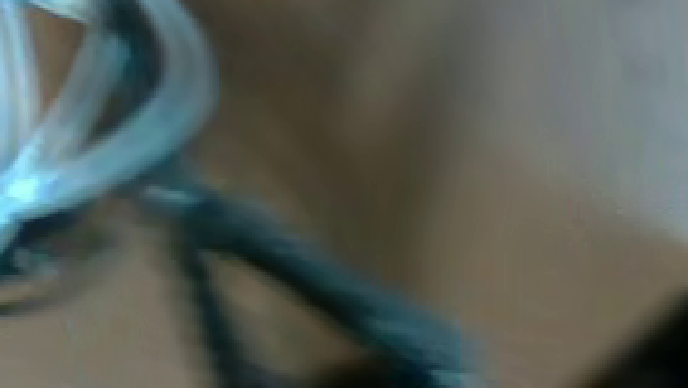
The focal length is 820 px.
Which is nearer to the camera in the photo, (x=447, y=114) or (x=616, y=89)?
(x=447, y=114)

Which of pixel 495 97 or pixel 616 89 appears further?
pixel 616 89

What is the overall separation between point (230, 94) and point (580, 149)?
0.890 ft

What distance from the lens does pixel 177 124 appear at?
270 mm

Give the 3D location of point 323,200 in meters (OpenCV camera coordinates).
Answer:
(-0.010, 0.003, 0.343)

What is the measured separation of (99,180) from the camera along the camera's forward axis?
0.26m

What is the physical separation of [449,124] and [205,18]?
15.6cm

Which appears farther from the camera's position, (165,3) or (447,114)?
(447,114)

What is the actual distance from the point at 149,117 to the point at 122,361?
0.10m

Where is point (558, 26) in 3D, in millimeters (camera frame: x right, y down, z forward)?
(101, -80, 416)

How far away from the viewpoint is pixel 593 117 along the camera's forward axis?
48.5 centimetres

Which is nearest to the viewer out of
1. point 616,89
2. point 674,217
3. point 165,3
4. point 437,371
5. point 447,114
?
point 437,371

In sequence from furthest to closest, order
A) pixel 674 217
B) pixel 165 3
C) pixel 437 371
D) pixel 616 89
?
pixel 674 217, pixel 616 89, pixel 165 3, pixel 437 371

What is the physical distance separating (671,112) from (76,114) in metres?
0.43

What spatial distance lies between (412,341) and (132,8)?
0.13 metres

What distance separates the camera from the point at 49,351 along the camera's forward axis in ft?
0.89

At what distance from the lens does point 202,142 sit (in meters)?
0.28

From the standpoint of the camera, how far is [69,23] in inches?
8.92

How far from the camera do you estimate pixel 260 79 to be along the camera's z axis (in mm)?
290

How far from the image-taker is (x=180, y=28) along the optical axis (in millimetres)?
256

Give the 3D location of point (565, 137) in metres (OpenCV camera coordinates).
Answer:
(0.118, -0.030, 0.471)

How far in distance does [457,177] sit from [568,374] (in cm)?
29.9

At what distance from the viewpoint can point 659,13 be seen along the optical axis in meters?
0.49
